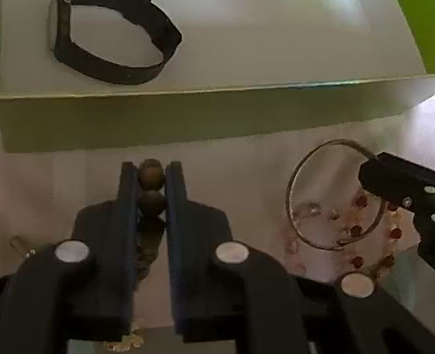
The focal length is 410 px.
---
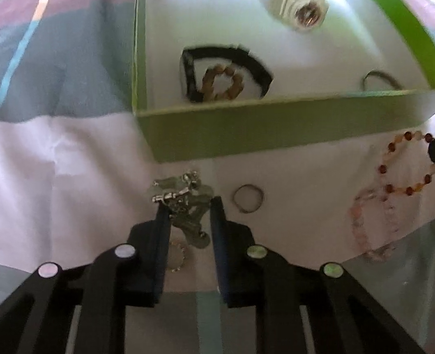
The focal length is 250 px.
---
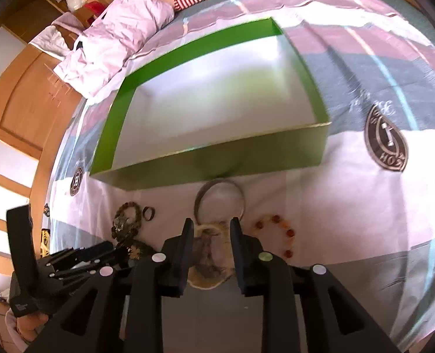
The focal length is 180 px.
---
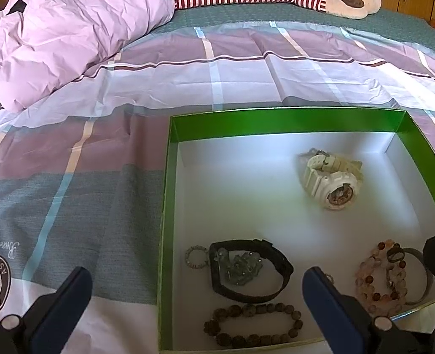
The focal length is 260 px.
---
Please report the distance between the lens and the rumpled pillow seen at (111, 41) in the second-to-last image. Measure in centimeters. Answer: 43.3 centimetres
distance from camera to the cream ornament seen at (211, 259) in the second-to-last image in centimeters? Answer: 17.2 centimetres
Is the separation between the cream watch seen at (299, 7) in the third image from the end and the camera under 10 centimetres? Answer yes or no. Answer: No
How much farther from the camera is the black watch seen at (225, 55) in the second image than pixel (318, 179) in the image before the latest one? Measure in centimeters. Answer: 3.5 centimetres
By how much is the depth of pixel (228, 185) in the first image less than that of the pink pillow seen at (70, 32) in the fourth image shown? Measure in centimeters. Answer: 20.4 centimetres
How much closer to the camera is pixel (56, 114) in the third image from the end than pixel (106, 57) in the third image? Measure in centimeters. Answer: 28.5 centimetres
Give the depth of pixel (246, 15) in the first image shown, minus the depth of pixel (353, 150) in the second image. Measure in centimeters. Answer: 6.2 centimetres
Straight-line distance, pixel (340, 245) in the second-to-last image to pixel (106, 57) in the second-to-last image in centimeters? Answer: 81.1 centimetres
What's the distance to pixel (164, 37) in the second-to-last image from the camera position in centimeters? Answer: 46.6 centimetres
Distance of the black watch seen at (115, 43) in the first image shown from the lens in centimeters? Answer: 21.6 centimetres
